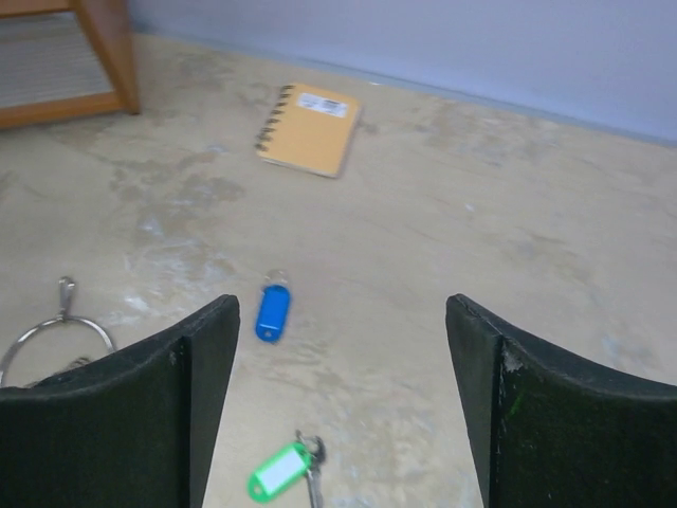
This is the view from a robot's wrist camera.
Question: If you measured straight from the blue-tagged key at pixel 272,311 to the green-tagged key at pixel 281,472 with a ruler, what would you get (centimetres)? A rough figure will do.
Answer: 12 cm

Question: What is the maximum extent of the blue-tagged key at pixel 272,311 (centimetres)? A rough figure will do.
Answer: 6 cm

Question: Does the width of the blue-tagged key at pixel 272,311 exceed 4 cm? Answer yes or no.
Answer: no

